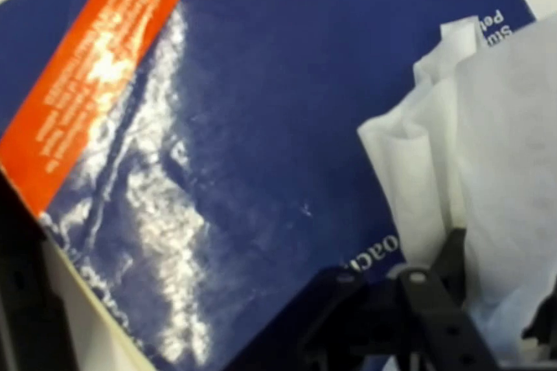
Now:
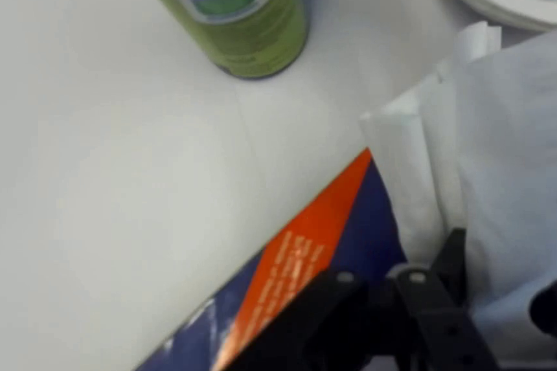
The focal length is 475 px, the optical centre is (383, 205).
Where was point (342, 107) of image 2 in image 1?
out of view
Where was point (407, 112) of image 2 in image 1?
moved
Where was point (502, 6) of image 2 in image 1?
out of view
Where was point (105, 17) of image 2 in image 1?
out of view
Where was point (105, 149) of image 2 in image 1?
out of view
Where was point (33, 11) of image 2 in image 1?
out of view
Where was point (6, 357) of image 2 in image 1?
out of view
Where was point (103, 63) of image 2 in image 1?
out of view
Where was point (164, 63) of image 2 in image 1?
out of view
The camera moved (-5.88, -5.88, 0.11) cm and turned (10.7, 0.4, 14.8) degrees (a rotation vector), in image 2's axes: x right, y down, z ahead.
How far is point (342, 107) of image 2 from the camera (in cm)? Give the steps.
Match in image 1: out of view, so can't triangulate
Depth by eye: about 22.3 cm
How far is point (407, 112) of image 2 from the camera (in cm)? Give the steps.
Match in image 1: it moved, so can't triangulate
Depth by eye: about 15.5 cm
